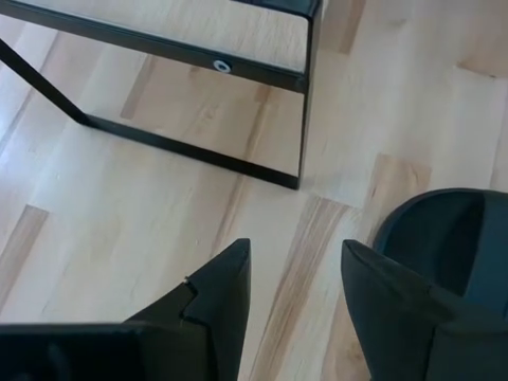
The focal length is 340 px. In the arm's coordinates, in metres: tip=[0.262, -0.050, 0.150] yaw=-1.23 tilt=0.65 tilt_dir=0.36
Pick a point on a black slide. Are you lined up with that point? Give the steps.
Black slide: at (501, 259)
Where the gripper would land, going straight down: (282, 281)
Offset right in the picture ≈ 0.127 m
Offset up in the picture ≈ 0.008 m
Picture right, in the arm's axes = (cos(yaw), sin(yaw)) = (cos(-1.23), sin(-1.23)) = (0.334, -0.942)
Picture up, in the arm's axes = (-sin(yaw), cos(yaw)) = (0.942, 0.334)
Move = offset right × picture right + offset up × picture up = 0.127 × (0.334, -0.942) + 0.008 × (0.942, 0.334) = (0.050, -0.117) m
Target = tip + move = (0.262, -0.050) + (0.050, -0.117) = (0.312, -0.167) m
Length of the move = √(0.050² + (-0.117)²) = 0.127 m
Lined up (within 0.02 m)? 0.127 ≥ 0.02, so no
